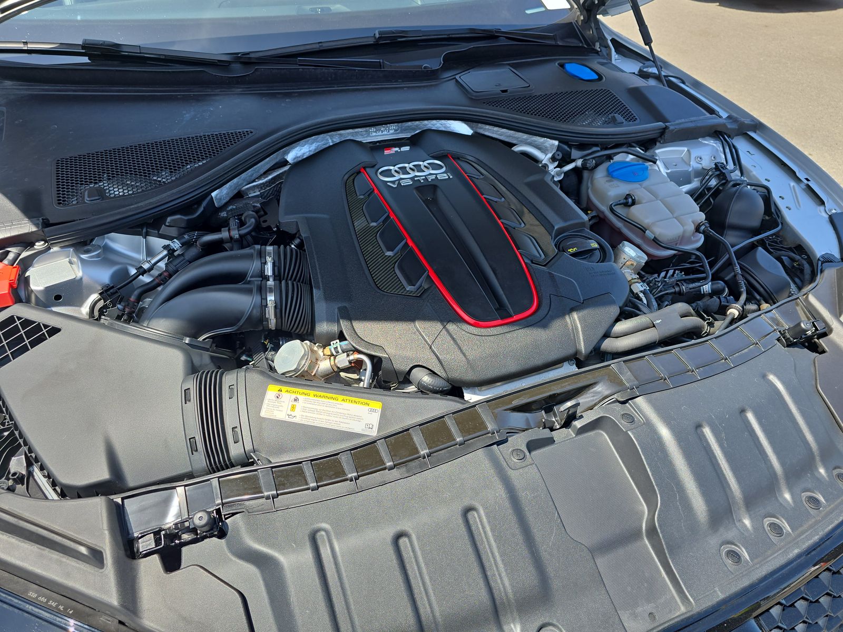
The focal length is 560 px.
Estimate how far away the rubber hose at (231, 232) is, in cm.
101.6
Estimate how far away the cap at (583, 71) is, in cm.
133.5
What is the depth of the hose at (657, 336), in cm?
85.9
